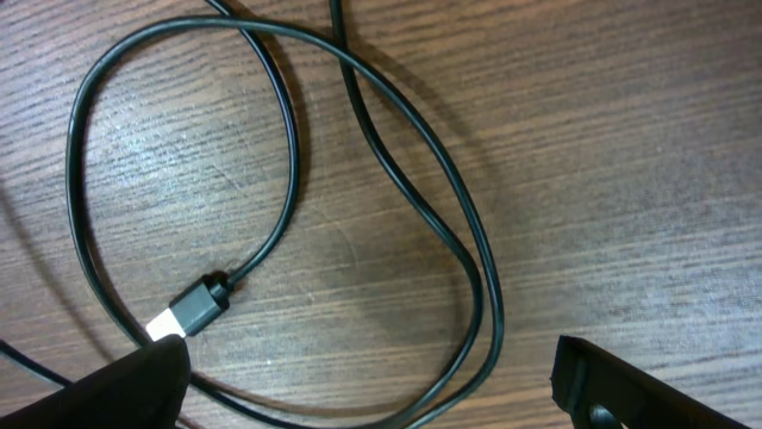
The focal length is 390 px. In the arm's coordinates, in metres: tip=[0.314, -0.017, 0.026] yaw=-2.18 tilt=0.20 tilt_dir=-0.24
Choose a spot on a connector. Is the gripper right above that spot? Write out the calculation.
Connector: at (199, 304)
Spot straight below the gripper: (385, 287)
Error right in the image ≈ -0.065 m
Error up in the image ≈ -0.006 m
Image right, in the arm's axes = (cos(yaw), sin(yaw)) = (cos(-2.18), sin(-2.18)) = (-0.572, -0.820)
Image up, in the arm's axes = (-sin(yaw), cos(yaw)) = (0.820, -0.572)
Move = error right · image right + error up · image up = -0.065 · (-0.572, -0.820) + (-0.006) · (0.820, -0.572) = (0.032, 0.057) m
New position = tip + move = (0.314, -0.017) + (0.032, 0.057) = (0.346, 0.040) m
Length of the move = √(0.032² + 0.057²) = 0.065 m
Lined up (within 0.02 m)? 0.065 ≥ 0.02, so no
